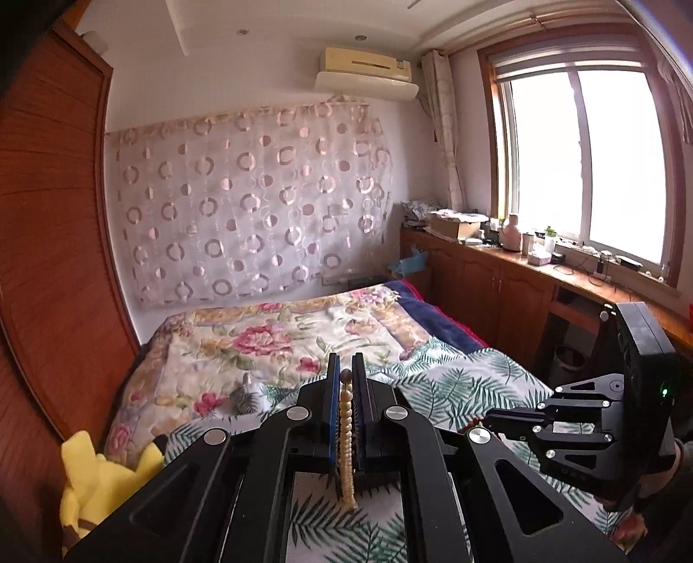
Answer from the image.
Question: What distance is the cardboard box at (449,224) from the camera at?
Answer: 69.7 in.

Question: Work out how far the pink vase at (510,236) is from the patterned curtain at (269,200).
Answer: 68.7 in.

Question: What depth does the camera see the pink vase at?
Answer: 58.5 in.

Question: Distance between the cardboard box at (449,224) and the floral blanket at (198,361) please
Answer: 69.3 in.

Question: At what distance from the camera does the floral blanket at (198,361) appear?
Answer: 37.4 in.

